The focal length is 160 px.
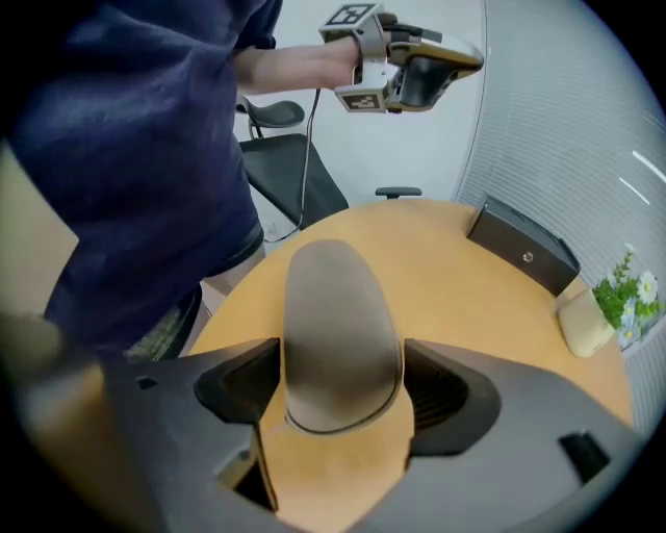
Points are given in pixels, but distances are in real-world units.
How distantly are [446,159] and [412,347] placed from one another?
100.1 centimetres

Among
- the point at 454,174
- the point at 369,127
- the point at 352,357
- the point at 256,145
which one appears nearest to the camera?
the point at 352,357

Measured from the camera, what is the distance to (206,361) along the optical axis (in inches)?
1.78

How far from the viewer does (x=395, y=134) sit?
61.3 cm

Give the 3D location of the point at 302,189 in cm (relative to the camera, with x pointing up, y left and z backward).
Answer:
(29.5, 13.3, -57.5)

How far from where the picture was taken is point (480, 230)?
0.238m

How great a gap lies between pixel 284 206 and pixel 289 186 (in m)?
0.099

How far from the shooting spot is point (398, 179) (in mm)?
761

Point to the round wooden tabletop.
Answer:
[447, 261]

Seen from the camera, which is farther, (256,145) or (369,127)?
(369,127)

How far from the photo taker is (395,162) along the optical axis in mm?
705

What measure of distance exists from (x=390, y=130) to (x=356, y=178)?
30.2cm

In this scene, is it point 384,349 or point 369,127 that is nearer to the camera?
point 384,349

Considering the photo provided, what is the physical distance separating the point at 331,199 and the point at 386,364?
0.736 m

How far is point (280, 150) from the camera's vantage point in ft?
1.720

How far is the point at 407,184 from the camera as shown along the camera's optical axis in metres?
0.771

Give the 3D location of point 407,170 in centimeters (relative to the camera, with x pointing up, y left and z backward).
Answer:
(50.6, -37.7, -72.1)

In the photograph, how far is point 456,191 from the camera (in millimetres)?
742
